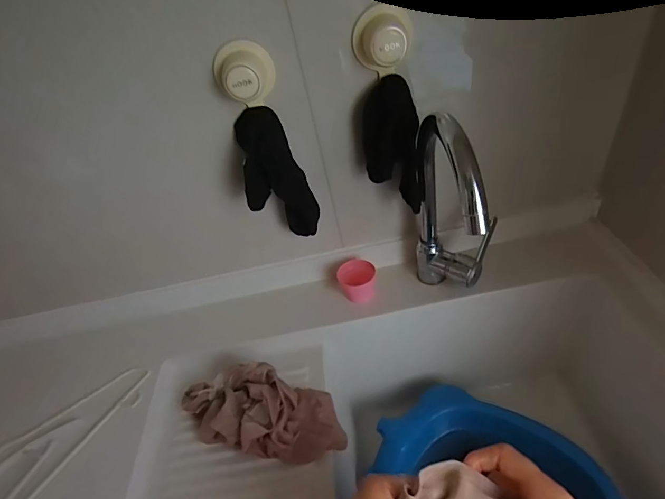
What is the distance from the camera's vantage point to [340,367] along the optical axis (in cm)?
63.6

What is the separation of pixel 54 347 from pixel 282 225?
46.2cm

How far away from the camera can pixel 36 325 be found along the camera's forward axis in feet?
2.220

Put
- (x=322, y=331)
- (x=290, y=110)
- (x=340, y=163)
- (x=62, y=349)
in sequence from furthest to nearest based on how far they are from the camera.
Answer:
(x=62, y=349), (x=322, y=331), (x=340, y=163), (x=290, y=110)

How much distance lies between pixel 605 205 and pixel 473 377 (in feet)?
1.124

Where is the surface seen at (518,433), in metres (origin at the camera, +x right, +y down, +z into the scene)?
(0.271, 0.267, 0.578)

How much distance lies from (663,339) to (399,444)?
0.371 metres

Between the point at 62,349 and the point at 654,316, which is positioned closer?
the point at 654,316

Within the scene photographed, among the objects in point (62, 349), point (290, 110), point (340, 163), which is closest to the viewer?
point (290, 110)

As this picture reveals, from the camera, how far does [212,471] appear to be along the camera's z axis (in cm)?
49.8

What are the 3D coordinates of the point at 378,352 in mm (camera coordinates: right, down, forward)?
(76, 169, 651)

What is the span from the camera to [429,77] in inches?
34.55

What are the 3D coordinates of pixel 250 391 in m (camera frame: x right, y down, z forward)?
(-0.107, 0.184, 0.515)

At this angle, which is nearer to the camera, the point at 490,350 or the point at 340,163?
the point at 340,163

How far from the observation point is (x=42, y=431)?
0.560m

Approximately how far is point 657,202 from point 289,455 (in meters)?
0.565

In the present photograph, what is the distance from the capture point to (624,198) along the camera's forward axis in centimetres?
55.7

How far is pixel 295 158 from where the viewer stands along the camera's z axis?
52.8 centimetres

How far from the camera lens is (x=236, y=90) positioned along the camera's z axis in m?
0.431

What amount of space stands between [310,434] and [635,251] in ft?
1.644

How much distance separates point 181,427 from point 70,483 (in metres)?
0.140

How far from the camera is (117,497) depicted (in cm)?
49.0

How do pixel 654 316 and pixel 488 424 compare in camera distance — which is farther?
pixel 488 424
